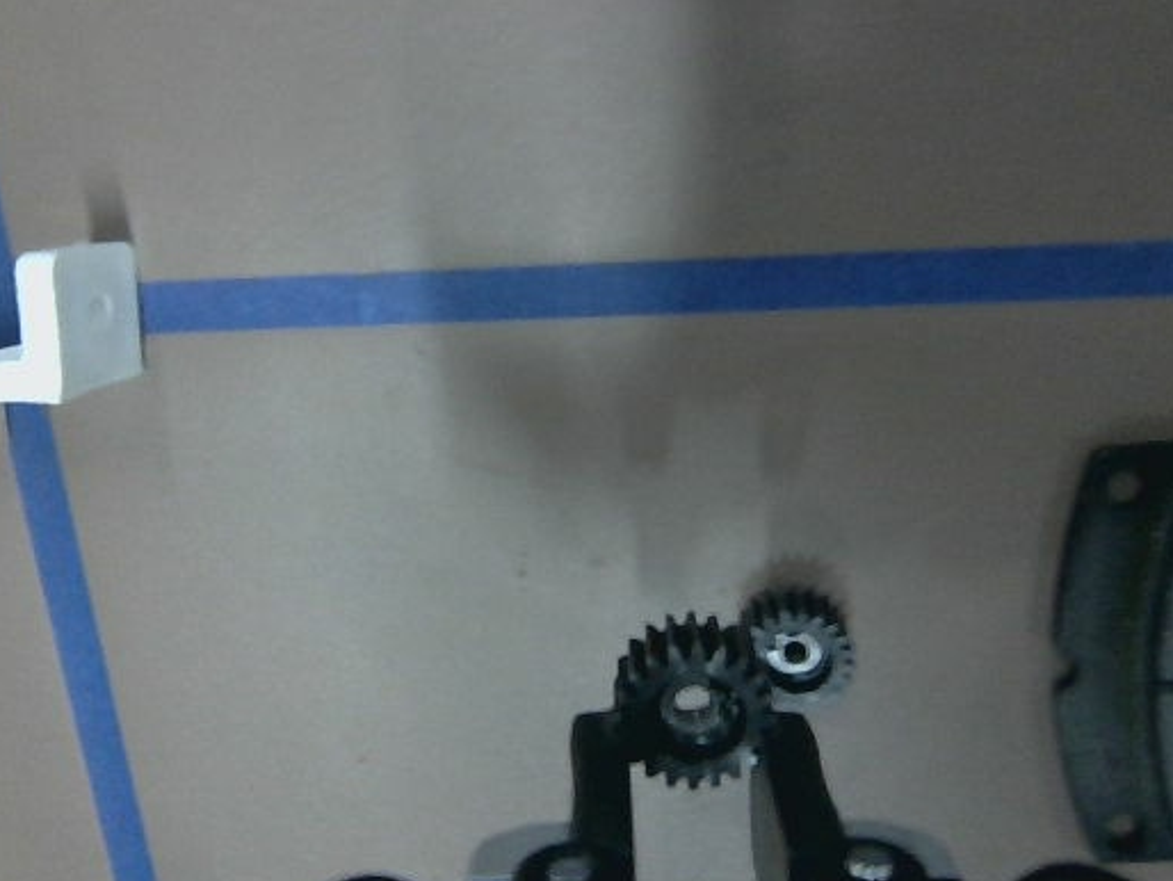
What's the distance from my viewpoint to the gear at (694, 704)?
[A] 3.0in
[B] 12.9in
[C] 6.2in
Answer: [C]
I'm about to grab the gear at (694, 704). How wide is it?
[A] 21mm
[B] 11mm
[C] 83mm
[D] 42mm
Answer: [A]
